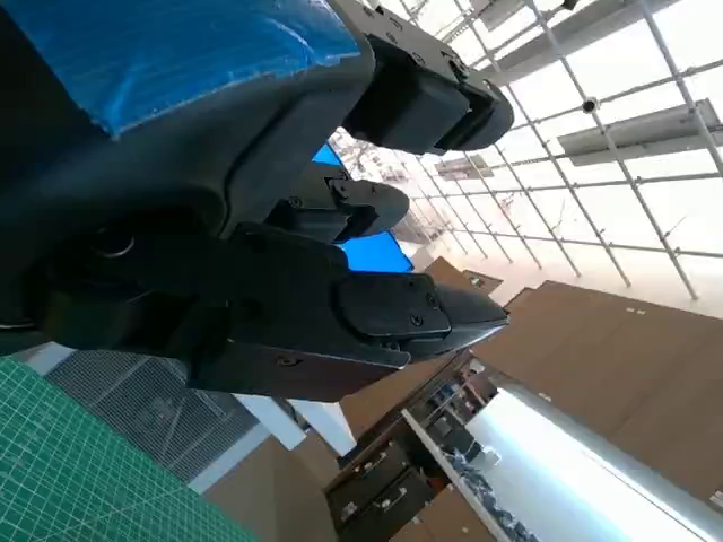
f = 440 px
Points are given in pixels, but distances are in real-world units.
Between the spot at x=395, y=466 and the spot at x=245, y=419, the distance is 143 centimeters.
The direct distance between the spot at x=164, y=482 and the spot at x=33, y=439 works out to 14 centimeters.
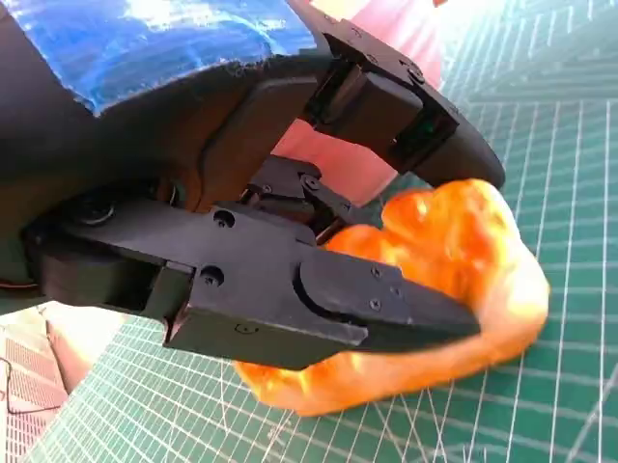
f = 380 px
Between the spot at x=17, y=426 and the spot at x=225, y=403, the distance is 140 centimeters.
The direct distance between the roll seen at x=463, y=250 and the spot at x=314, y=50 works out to 7 centimeters.
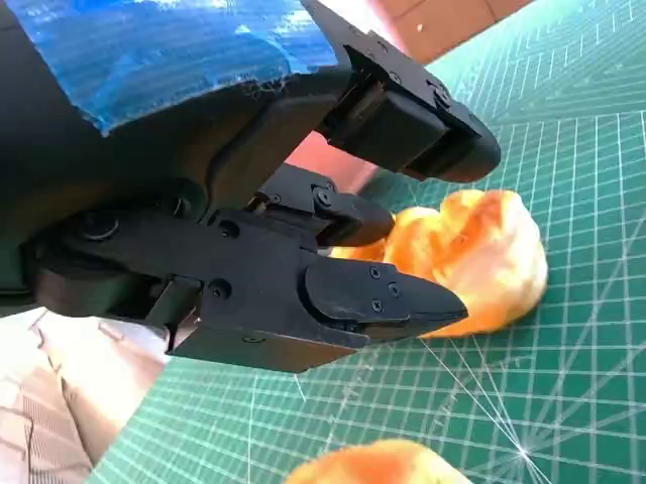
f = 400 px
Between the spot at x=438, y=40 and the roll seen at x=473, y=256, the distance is 197 centimeters.
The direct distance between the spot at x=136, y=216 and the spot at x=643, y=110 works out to 24 centimeters.
